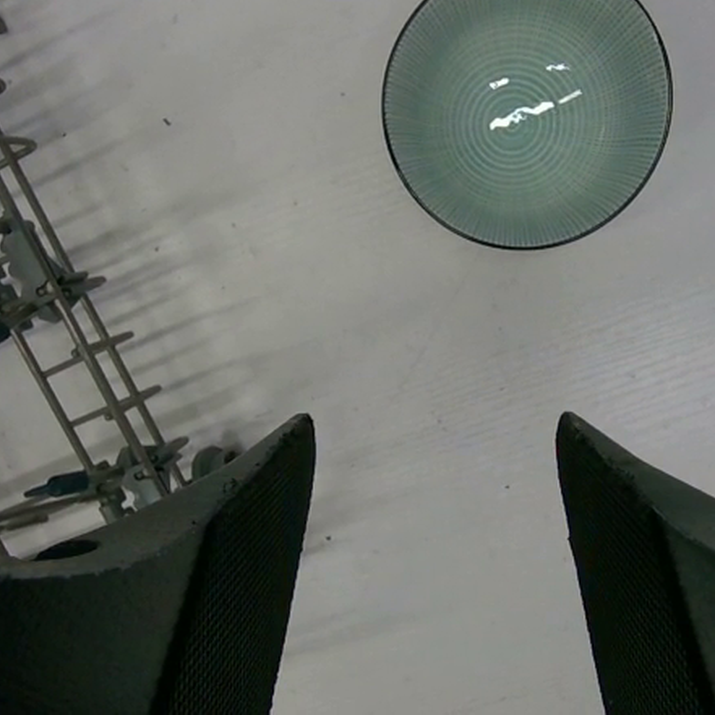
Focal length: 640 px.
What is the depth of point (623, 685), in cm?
10.2
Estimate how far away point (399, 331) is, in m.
0.327
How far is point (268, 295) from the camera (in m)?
0.331
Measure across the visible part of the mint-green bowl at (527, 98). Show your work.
Physical size ≈ 11.2 cm
Opposite edges: (381, 100), (672, 100)
Size in the image = 672 − 381 = 291 px
